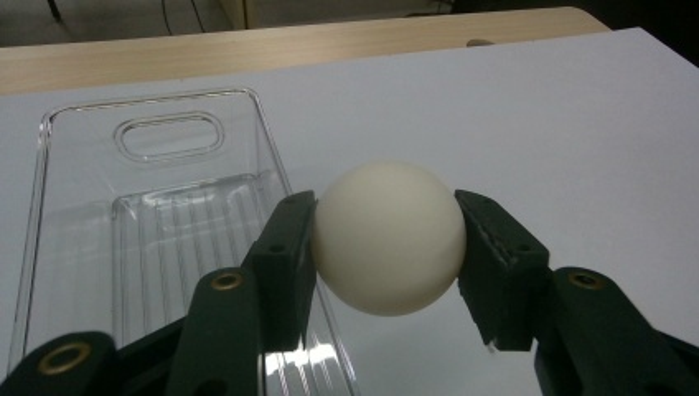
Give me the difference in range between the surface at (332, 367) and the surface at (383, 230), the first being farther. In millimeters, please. 119 millimeters
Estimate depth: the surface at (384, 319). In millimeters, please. 210 millimeters
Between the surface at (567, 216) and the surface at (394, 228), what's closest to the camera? the surface at (394, 228)
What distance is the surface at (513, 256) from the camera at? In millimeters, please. 60 millimeters
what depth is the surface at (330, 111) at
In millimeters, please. 305 millimeters
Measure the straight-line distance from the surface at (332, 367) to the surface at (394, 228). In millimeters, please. 147 millimeters
